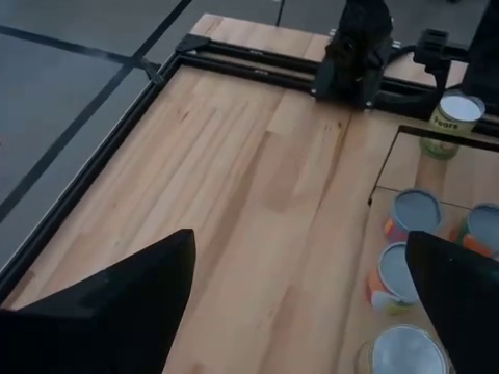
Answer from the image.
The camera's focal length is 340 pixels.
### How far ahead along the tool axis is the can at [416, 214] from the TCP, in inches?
12 in

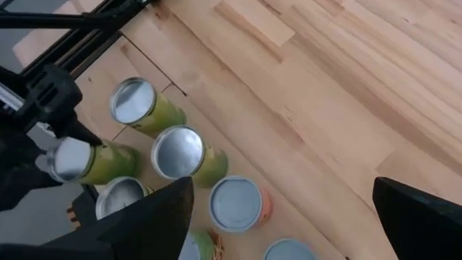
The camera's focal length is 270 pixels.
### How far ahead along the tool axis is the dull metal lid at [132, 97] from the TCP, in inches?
11 in

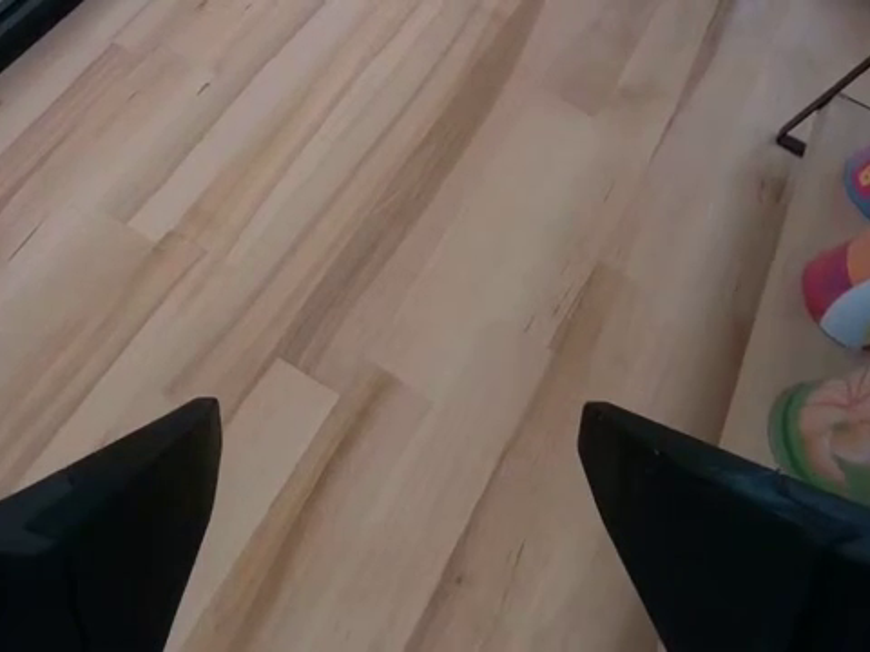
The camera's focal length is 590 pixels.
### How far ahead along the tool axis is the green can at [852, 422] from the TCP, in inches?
5 in

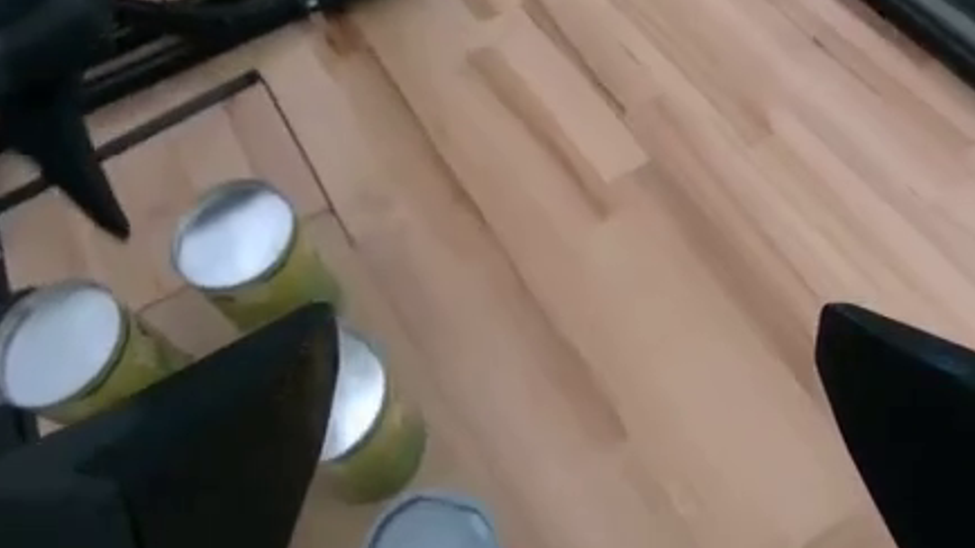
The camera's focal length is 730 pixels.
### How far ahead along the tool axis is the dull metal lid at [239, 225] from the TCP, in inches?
11 in

